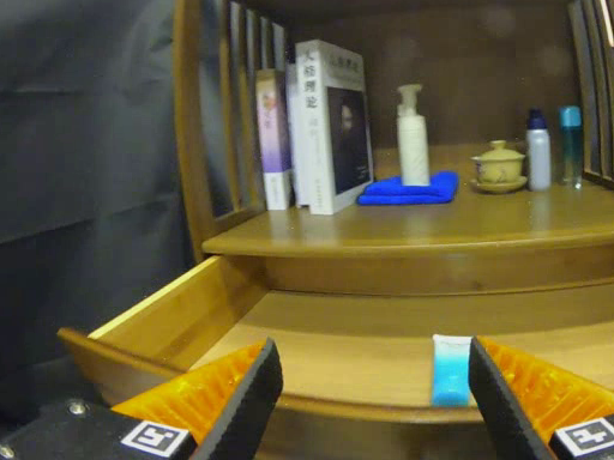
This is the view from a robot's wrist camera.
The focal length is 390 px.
Operator: Based on this photo, what's the distance between the pump bottle at pixel (414, 137) and the small cup at pixel (498, 168) in centimetres?
Robot: 13.9 centimeters
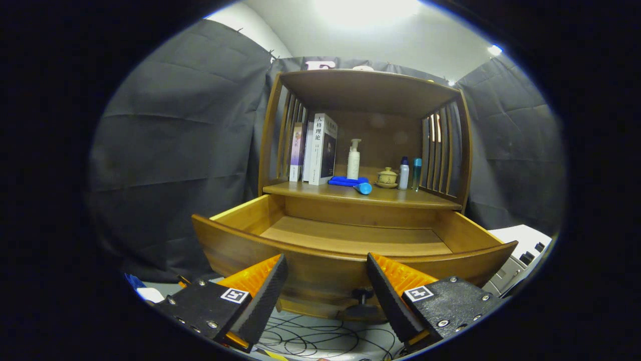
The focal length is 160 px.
Operator: Based on this photo, what's the distance between pixel (272, 275) and pixel (226, 204) in centimetres?
Robot: 97.2 centimeters
